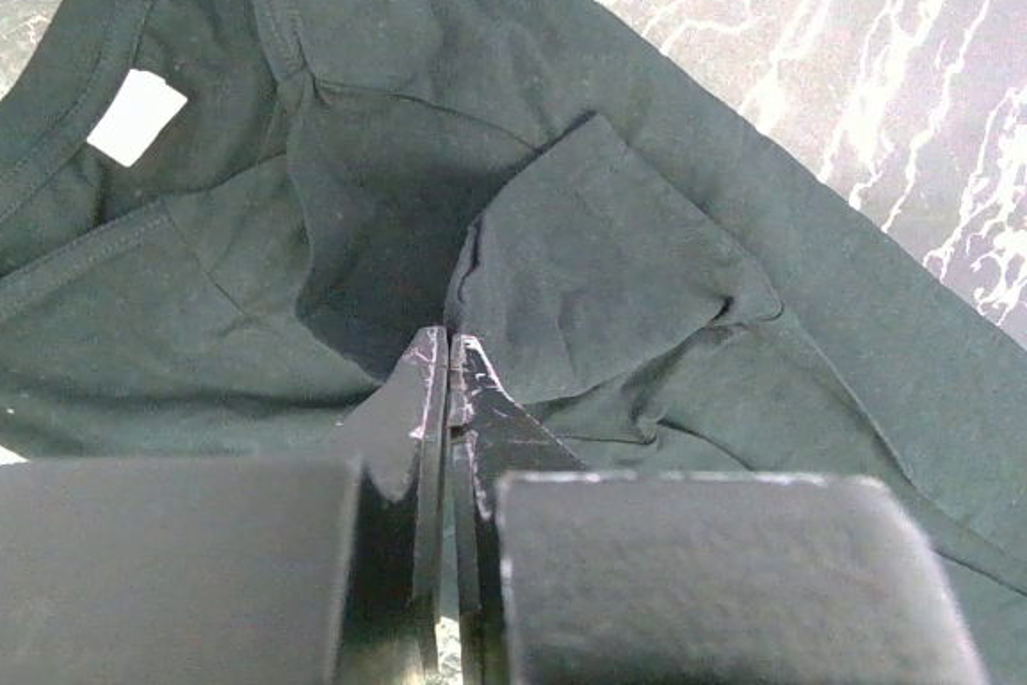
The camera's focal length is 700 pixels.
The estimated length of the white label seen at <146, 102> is 34 millimetres.
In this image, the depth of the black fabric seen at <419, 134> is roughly 269 millimetres.
